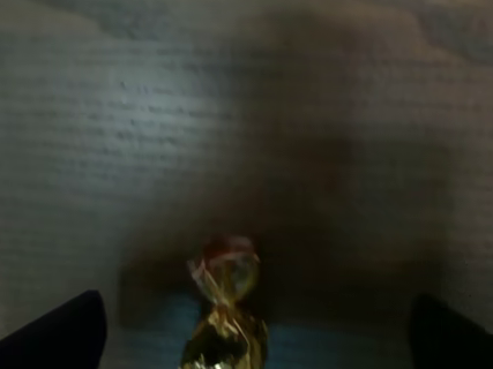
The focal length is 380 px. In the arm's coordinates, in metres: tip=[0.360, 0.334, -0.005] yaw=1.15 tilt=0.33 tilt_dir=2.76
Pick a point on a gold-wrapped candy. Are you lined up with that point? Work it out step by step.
Gold-wrapped candy: at (223, 356)
Where the gripper would land: (262, 283)
Offset right in the picture ≈ -0.008 m
Offset up in the picture ≈ -0.011 m
Picture right, in the arm's axes = (cos(yaw), sin(yaw)) = (cos(1.15), sin(1.15)) = (0.408, 0.913)
Picture up, in the arm's axes = (-sin(yaw), cos(yaw)) = (-0.913, 0.408)
Move = offset right · picture right + offset up · picture up = -0.008 · (0.408, 0.913) + (-0.011) · (-0.913, 0.408) = (0.007, -0.012) m
New position = tip + move = (0.360, 0.334) + (0.007, -0.012) = (0.367, 0.322) m
Length of the move = √(0.007² + (-0.012)²) = 0.014 m
Lined up (within 0.02 m)? 0.014 < 0.02, so yes
